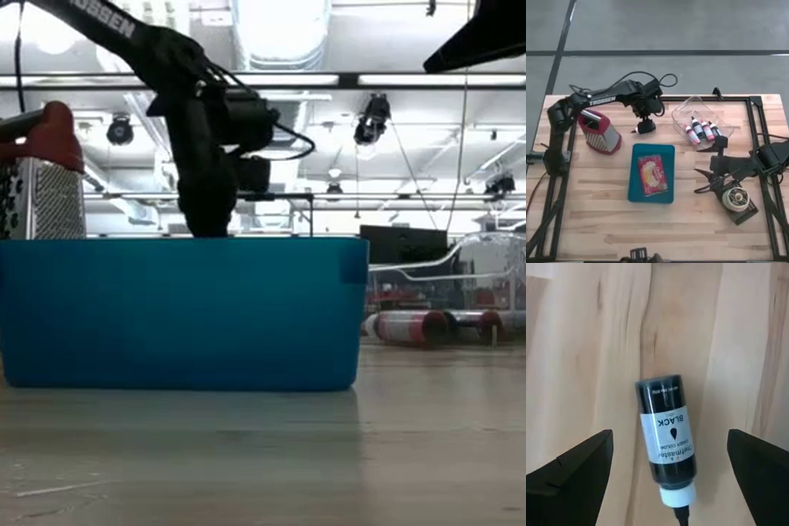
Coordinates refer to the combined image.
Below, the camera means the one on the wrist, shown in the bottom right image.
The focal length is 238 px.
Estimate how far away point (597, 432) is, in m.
0.200
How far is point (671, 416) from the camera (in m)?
0.163
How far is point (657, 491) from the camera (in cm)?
20.4
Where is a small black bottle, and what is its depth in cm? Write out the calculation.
Position in the image: (668, 438)
Opposite edges: (647, 456), (693, 447)
Size in pixels = sqrt((693 - 647)**2 + (456 - 447)**2) = 47 px
Real size ~ 3.4 cm
Depth = focal length * real size / size in pixels = 238 * 3.4 / 47 = 17.2 cm
